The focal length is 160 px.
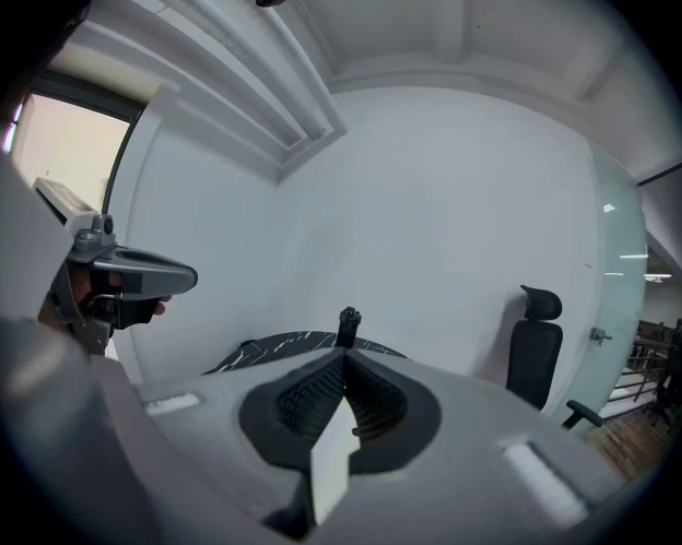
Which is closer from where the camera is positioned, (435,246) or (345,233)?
(435,246)

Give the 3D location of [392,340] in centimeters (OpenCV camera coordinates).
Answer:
(30.6, 40.2, 91.8)

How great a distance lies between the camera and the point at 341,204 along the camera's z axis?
1.02 meters

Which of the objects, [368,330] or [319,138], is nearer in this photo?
[368,330]

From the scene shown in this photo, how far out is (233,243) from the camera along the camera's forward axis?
1025 millimetres

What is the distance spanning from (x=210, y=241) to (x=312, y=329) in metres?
0.88

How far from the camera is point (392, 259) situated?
0.92 meters

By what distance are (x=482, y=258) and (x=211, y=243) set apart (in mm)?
1593

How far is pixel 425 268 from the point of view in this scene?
0.85m

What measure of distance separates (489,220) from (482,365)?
84.0cm

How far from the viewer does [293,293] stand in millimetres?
1166

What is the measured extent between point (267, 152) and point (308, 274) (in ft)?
3.32

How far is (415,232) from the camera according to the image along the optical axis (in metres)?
0.87

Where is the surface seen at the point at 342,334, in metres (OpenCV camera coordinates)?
(0.006, 0.251, 0.644)

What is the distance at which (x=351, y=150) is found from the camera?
99.3 cm

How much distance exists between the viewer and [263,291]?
127.8cm

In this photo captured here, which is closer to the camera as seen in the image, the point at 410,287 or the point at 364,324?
the point at 410,287

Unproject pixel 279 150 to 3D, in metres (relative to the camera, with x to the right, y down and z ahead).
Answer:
(-0.517, -1.017, 1.142)

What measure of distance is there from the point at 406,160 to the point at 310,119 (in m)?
0.76

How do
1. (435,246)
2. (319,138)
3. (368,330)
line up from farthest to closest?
(319,138), (368,330), (435,246)

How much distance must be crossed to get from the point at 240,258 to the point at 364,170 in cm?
105.5

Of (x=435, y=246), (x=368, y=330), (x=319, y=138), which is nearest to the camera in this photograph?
(x=435, y=246)

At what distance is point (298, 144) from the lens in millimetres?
1154
